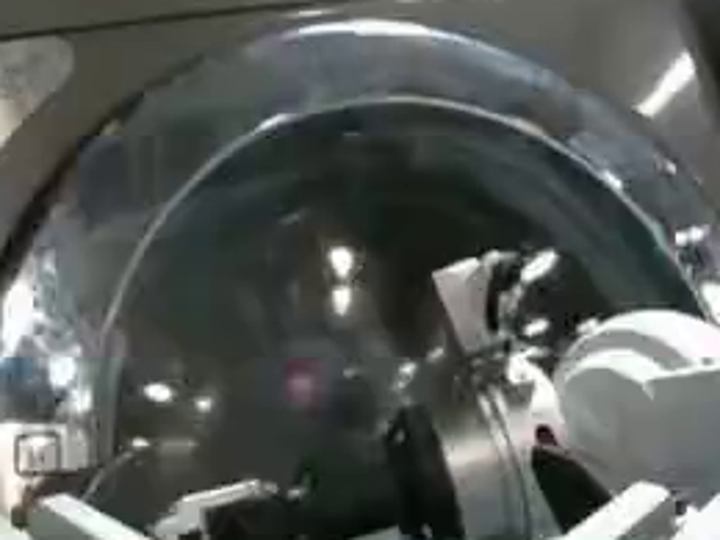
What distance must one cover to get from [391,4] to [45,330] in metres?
0.31

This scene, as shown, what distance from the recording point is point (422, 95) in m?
0.58

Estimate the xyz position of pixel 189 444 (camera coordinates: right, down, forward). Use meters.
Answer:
(-0.100, 0.102, 0.532)

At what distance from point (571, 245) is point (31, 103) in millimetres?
358

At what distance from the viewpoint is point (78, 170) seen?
0.52 m

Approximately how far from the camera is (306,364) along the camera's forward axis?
0.56 metres

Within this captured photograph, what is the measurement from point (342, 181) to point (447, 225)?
7.7 cm

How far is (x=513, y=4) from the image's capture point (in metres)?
0.64

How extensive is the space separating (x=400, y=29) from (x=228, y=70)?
11.5 cm

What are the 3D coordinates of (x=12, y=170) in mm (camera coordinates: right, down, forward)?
(-203, -58, 520)

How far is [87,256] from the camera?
51.5cm

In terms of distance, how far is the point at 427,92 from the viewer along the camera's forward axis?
1.911 feet

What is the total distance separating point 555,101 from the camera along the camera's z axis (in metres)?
0.60

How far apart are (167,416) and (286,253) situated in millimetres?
125

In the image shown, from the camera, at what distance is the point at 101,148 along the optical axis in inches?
20.67

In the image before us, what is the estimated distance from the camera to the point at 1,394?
0.48 metres

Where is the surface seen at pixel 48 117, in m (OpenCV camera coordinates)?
(-0.186, -0.091, 0.533)
